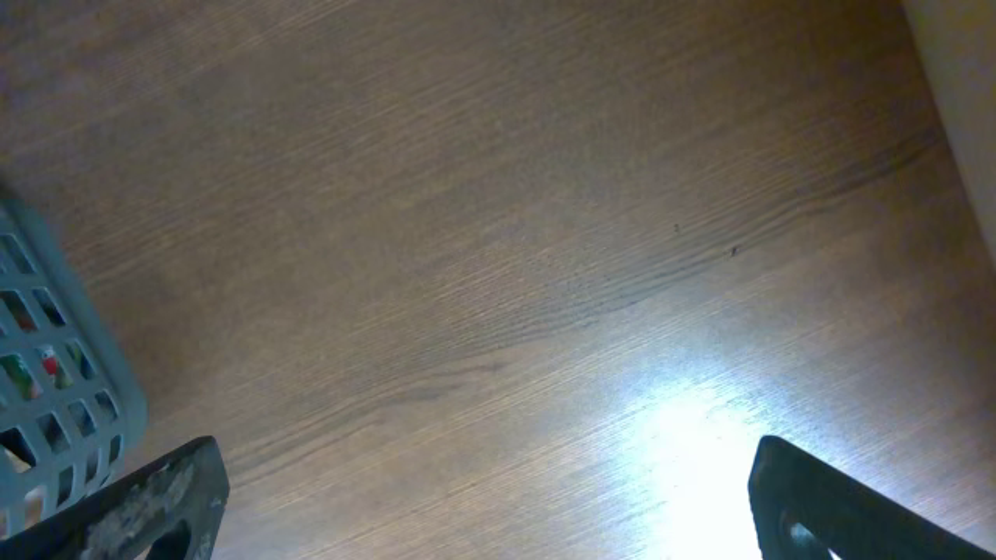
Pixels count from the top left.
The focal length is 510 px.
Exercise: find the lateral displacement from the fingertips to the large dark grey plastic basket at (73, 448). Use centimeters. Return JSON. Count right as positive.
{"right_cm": -22.8}

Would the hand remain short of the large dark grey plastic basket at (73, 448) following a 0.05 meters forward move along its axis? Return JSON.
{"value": true}

